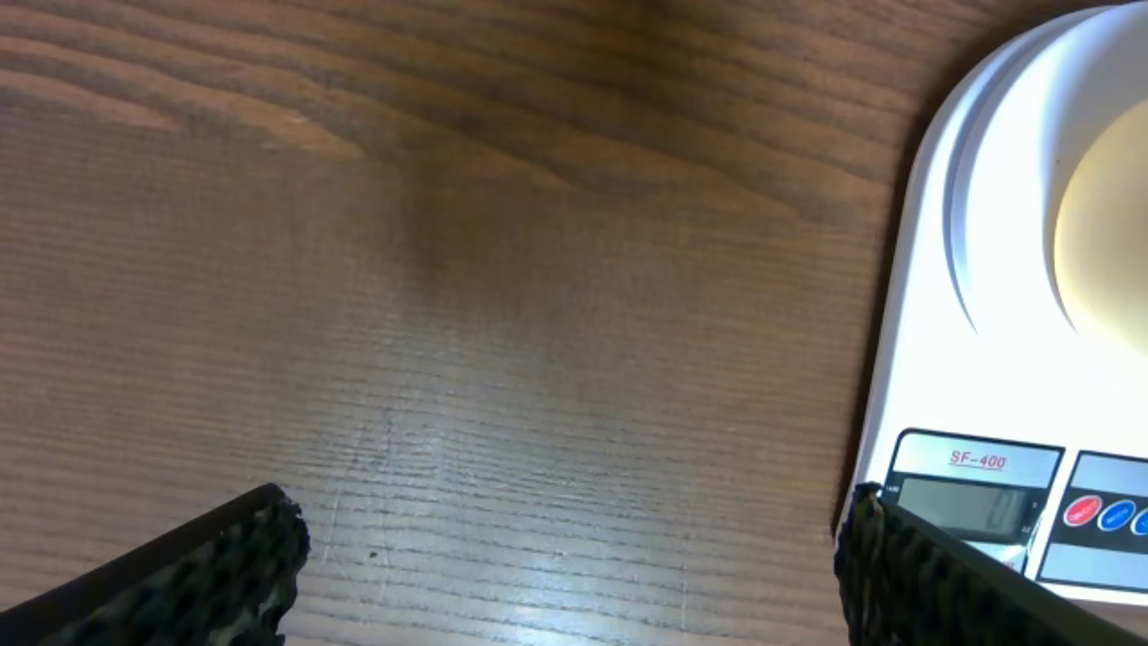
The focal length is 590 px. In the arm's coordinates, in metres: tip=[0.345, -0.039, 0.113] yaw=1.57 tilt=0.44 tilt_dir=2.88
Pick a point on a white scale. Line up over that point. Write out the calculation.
White scale: pixel (1007, 436)
Going straight down, the gripper lands at: (536, 404)
Error right in the image ~ 0.173 m
Error up in the image ~ -0.010 m
Image right, in the arm's axes = (cos(yaw), sin(yaw)) = (cos(1.57), sin(1.57)) = (0.001, 1.000)
Image up, in the arm's axes = (-sin(yaw), cos(yaw)) = (-1.000, 0.001)
Move = error right * image right + error up * image up = 0.173 * (0.001, 1.000) + (-0.010) * (-1.000, 0.001) = (0.010, 0.173) m
Target = tip + move = (0.345, -0.039) + (0.010, 0.173) = (0.355, 0.134) m
Distance to move = sqrt(0.010**2 + 0.173**2) = 0.173 m
Lined up already (within 0.02 m)? 0.173 >= 0.02, so no
